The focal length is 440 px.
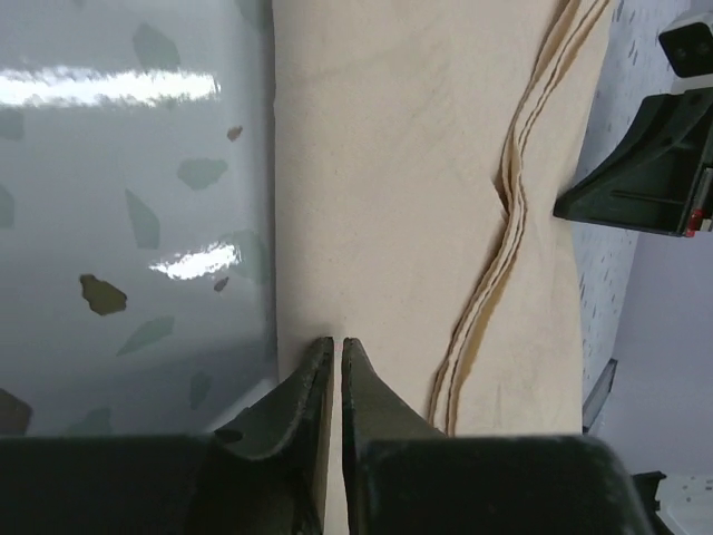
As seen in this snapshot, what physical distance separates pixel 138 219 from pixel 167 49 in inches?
1.53

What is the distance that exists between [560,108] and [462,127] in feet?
0.361

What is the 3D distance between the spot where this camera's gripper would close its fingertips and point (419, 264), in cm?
5.6

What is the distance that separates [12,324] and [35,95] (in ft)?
0.149

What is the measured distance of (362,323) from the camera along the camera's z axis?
16.6cm

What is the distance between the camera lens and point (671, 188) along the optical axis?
305 mm

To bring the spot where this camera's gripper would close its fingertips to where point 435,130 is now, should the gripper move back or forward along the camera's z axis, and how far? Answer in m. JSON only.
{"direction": "forward", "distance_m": 0.023}

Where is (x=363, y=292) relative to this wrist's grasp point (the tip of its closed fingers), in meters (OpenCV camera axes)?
(0.008, -0.016, 0.013)

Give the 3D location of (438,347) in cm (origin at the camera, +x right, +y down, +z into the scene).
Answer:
(3.7, 3.7, 21.4)

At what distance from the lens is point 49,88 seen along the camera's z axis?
0.082 m

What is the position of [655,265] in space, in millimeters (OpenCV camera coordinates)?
(501, -9, 738)

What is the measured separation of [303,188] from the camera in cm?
12.8

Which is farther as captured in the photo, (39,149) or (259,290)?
(259,290)

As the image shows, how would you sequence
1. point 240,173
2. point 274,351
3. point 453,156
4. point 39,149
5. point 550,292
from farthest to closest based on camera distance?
point 550,292 → point 453,156 → point 274,351 → point 240,173 → point 39,149

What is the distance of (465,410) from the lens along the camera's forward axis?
0.780ft

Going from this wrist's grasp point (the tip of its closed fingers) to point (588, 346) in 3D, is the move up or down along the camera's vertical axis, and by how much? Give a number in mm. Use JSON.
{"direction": "down", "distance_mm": 79}

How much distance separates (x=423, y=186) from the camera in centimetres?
17.5

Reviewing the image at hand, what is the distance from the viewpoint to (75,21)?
3.28 inches

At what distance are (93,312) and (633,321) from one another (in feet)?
2.936

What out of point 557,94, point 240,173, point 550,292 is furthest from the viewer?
point 550,292

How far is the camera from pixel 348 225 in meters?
0.146

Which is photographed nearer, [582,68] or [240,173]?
[240,173]

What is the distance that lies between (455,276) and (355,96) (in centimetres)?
10.6

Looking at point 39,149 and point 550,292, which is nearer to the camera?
point 39,149

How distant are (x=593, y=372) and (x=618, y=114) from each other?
0.424 meters

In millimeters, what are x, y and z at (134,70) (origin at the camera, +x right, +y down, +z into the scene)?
(-50, -43, 93)

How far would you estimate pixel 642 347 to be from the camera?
80.0 centimetres
